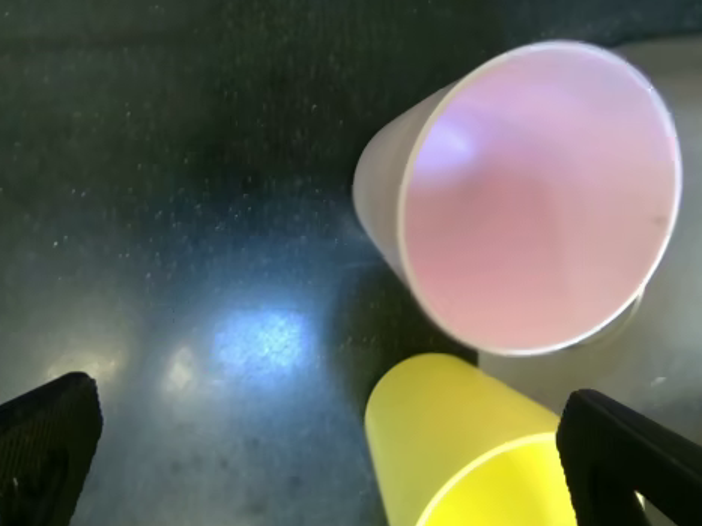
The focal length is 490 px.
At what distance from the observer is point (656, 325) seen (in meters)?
0.257

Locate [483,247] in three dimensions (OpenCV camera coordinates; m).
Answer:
(0.047, -0.006, 0.179)

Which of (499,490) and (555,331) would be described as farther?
(499,490)

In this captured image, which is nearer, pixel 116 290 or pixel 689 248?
pixel 116 290

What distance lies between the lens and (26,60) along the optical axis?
15.4cm

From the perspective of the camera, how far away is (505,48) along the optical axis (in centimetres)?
20.7

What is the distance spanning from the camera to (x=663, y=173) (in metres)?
0.135

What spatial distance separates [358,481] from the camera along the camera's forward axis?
22.4cm

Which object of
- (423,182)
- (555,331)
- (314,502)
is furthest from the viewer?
(314,502)

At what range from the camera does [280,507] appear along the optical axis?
21.5 cm

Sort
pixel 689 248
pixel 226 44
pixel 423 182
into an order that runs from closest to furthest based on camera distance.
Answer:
pixel 226 44 → pixel 423 182 → pixel 689 248

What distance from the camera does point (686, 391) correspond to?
27.1 cm

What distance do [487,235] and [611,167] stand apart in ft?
0.152

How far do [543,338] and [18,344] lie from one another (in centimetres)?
18.0

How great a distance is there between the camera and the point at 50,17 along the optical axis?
15.4 cm

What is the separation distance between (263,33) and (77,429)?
0.146 meters

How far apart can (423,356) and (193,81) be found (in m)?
0.144

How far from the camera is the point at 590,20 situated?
0.708 ft

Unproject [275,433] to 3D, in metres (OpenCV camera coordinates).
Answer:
(-0.033, 0.074, 0.208)

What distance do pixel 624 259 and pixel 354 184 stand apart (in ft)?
0.316

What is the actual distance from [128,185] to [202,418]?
9.9 centimetres

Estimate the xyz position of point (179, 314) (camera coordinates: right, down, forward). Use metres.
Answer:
(-0.068, 0.020, 0.186)
